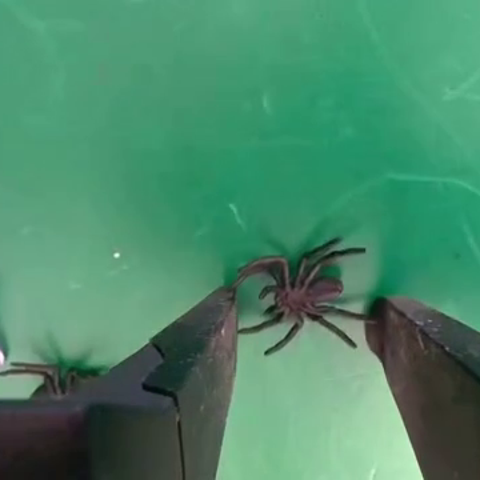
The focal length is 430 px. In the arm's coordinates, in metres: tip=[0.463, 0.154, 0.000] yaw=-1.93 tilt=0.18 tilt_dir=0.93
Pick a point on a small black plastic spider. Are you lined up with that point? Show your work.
Small black plastic spider: pixel (300, 296)
Where the gripper would land: (321, 313)
Gap right in the image ≈ -0.004 m
Gap up in the image ≈ 0.006 m
Image right, in the arm's axes = (cos(yaw), sin(yaw)) = (cos(-1.93), sin(-1.93)) = (-0.352, -0.936)
Image up, in the arm's axes = (-sin(yaw), cos(yaw)) = (0.936, -0.352)
Move = gap right · image right + gap up · image up = -0.004 · (-0.352, -0.936) + 0.006 · (0.936, -0.352) = (0.007, 0.002) m
Target = tip + move = (0.463, 0.154) + (0.007, 0.002) = (0.470, 0.156) m
Distance to move = √(0.007² + 0.002²) = 0.007 m
Lined up (within 0.02 m)? 0.007 < 0.02, so yes
